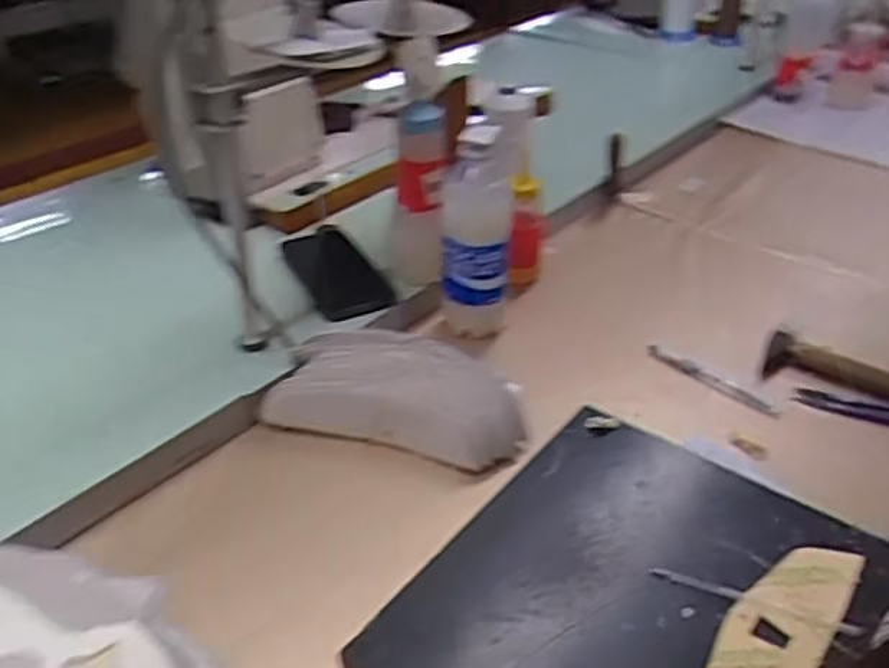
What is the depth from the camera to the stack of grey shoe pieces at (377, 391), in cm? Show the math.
Edge pixels: (275, 384), (526, 442)
Actual span parallel to the image plane ≈ 22.0 cm
Span in the image = √((526 - 275)² + (442 - 384)²) = 258 px
Focal length ≈ 820 px
Distance = focal length · actual span / span in the image = 820 · 22.0 / 258 = 69.9 cm
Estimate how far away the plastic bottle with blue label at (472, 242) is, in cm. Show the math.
Edge pixels: (479, 123), (476, 337)
Actual span parallel to the image plane ≈ 20.4 cm
Span in the image = √((479 - 476)² + (337 - 123)²) = 214 px
Distance = focal length · actual span / span in the image = 820 · 20.4 / 214 = 78.2 cm
